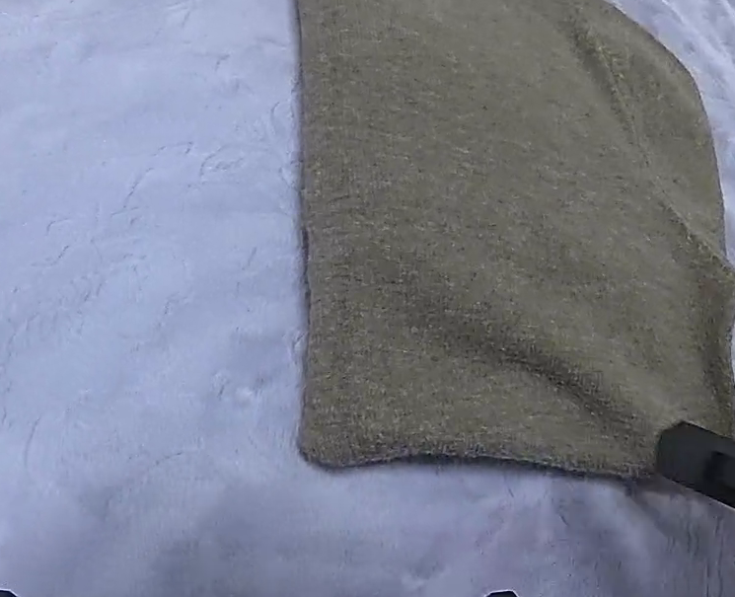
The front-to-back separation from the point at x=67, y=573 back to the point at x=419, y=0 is 0.129 metres.
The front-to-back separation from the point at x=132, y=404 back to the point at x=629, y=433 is 0.051 metres.
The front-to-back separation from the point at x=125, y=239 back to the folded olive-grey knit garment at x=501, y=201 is 0.037 metres.
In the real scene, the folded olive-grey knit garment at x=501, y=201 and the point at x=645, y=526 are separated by 0.151 metres, point to point.
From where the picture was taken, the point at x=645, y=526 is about 0.237 metres away.
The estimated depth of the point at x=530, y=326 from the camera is 0.239 metres.
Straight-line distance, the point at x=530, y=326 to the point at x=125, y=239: 0.159 metres.
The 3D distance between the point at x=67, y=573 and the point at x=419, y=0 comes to 0.309 metres.
